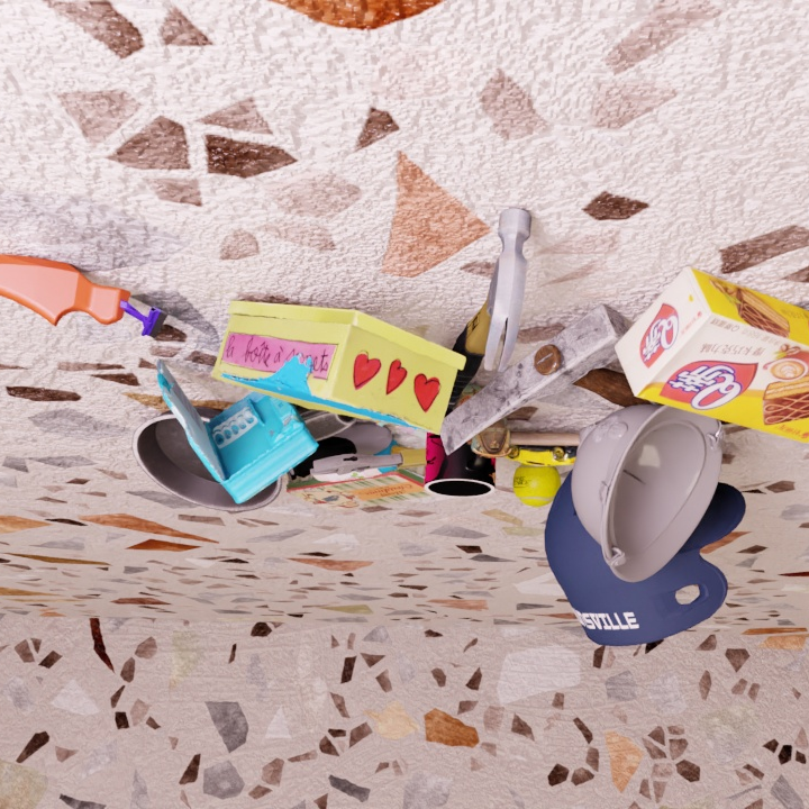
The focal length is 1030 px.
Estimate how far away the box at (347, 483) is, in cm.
143.6
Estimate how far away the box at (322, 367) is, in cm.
90.1
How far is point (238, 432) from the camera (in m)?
0.968
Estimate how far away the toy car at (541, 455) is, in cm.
127.8
